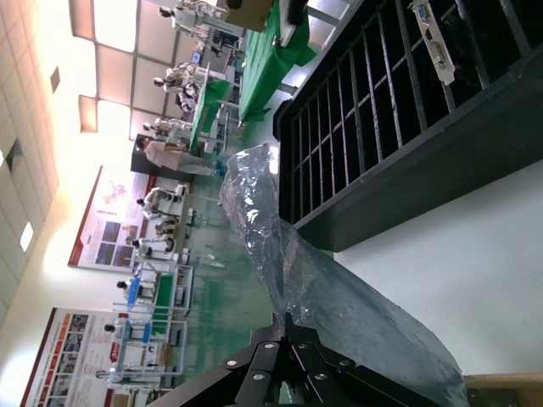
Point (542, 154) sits thirty-seven centimetres from the camera.
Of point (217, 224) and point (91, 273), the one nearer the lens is point (217, 224).
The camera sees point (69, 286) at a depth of six hundred seventy-seven centimetres.
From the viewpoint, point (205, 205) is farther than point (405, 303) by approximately six hundred fifty-one centimetres.
